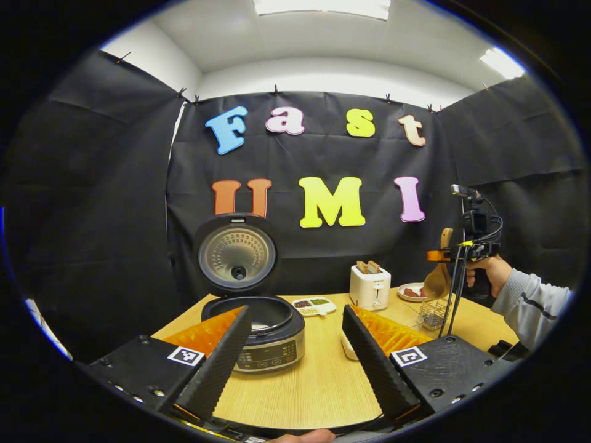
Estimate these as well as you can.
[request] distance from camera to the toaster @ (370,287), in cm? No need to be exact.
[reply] 58 cm.
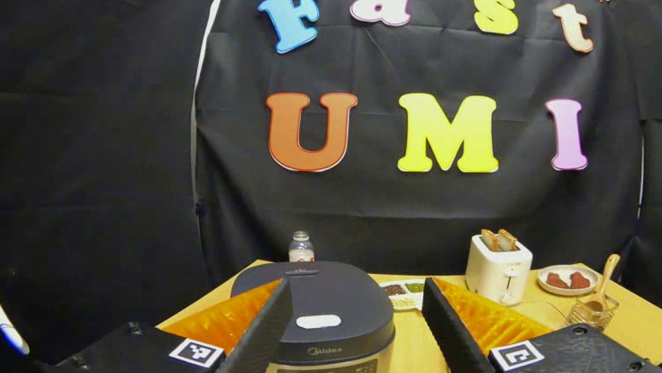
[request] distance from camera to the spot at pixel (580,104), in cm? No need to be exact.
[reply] 67 cm.
